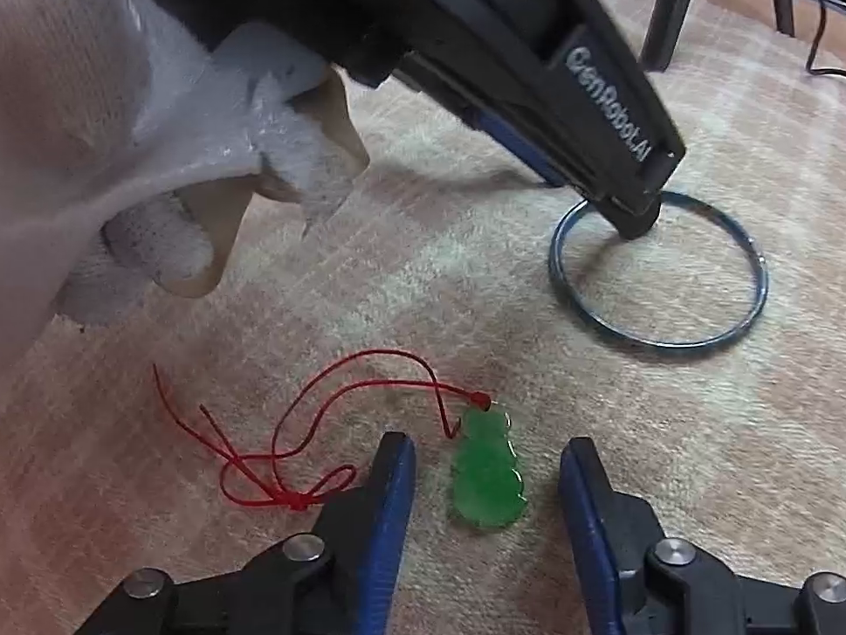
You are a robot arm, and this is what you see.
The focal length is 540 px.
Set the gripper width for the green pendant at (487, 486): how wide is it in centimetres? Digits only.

1.6

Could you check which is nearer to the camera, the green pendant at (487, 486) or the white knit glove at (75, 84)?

white knit glove

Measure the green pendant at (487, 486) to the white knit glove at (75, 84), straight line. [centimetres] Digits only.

11.5

